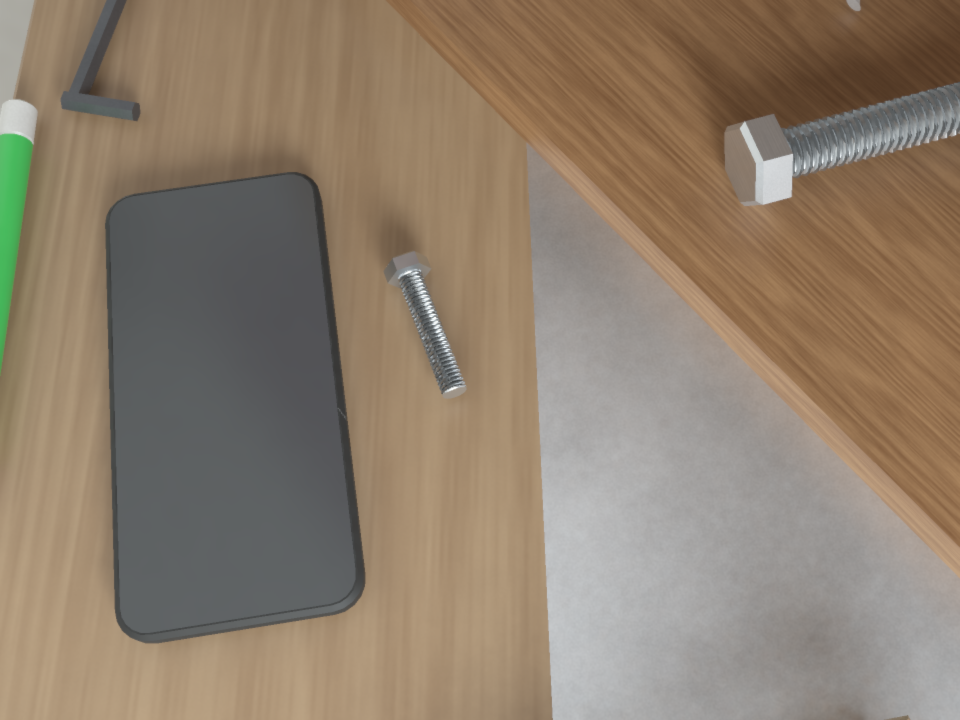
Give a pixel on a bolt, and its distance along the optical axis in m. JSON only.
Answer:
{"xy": [426, 319], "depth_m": 0.319}

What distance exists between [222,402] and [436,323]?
67 mm

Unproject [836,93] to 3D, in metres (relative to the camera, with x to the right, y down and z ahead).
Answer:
(0.116, -0.086, 0.343)

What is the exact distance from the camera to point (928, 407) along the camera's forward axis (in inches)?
11.89

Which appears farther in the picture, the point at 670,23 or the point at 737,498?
the point at 670,23

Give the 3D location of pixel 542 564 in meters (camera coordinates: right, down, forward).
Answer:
(0.018, 0.058, 0.301)

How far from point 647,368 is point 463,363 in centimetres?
5.6

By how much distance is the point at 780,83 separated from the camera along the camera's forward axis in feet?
1.13

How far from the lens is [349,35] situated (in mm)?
372

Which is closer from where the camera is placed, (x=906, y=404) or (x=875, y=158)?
(x=906, y=404)

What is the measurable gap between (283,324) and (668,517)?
12.8 cm

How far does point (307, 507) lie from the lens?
0.982 ft

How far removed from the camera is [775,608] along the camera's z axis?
29.5 cm

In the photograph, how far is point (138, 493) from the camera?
0.30 meters

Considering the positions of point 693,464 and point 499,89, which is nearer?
point 693,464

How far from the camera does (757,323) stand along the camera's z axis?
31.3 centimetres

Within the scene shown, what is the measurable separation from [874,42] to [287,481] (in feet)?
0.78

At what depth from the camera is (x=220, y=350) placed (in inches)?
12.52
